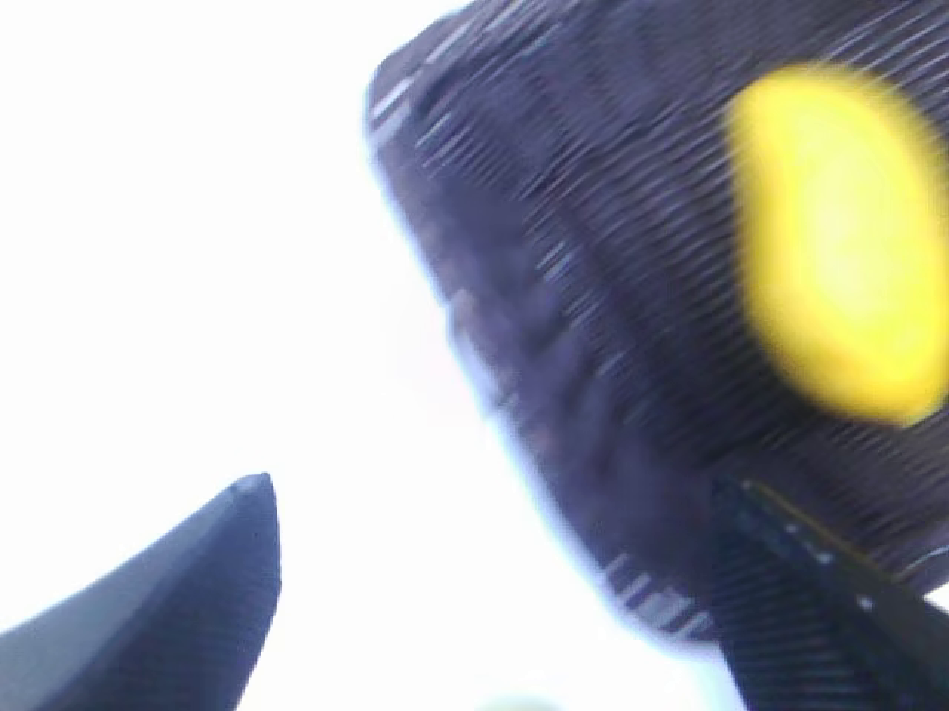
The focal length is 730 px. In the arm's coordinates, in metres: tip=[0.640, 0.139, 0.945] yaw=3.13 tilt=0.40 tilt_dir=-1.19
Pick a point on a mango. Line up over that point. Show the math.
Mango: at (840, 239)
Where the gripper would land: (550, 426)
Gap right in the picture ≈ 0.088 m
Gap up in the picture ≈ 0.063 m
Picture right, in the arm's axes = (cos(yaw), sin(yaw)) = (cos(3.13), sin(3.13)) = (-1.000, 0.012)
Picture up, in the arm's axes = (-sin(yaw), cos(yaw)) = (-0.012, -1.000)
Move = gap right × picture right + gap up × picture up = 0.088 × (-1.000, 0.012) + 0.063 × (-0.012, -1.000) = (-0.089, -0.062) m
New position = tip + move = (0.640, 0.139) + (-0.089, -0.062) = (0.551, 0.077) m
Length of the move = √((-0.089)² + (-0.062)²) = 0.108 m
Lined up before the move (within 0.02 m)? 0.108 ≥ 0.02, so no
